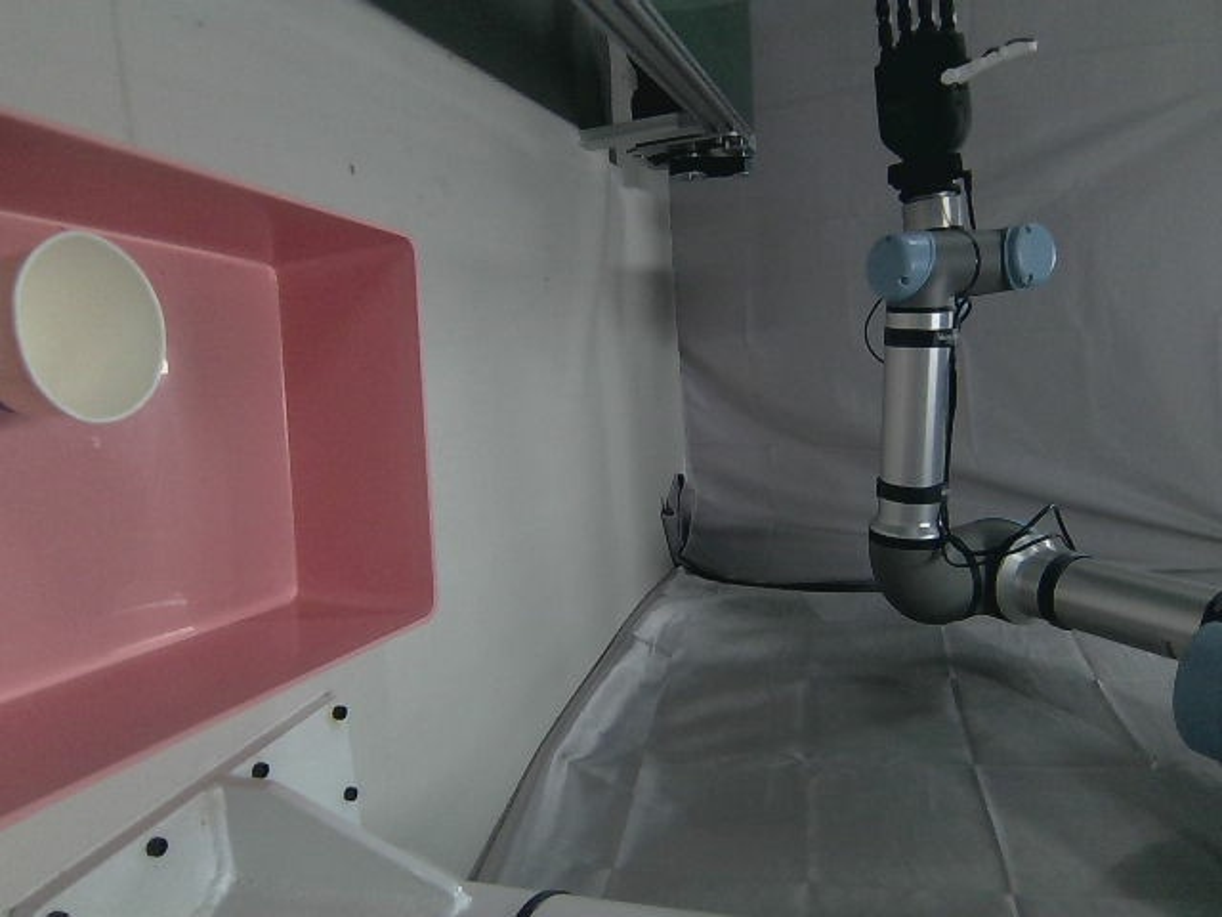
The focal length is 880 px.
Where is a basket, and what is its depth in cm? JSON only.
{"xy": [361, 438], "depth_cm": 57.1}
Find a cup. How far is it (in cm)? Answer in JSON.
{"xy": [86, 354], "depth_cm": 37.8}
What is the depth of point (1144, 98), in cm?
132.3
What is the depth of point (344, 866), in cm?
48.4
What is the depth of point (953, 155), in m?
1.088
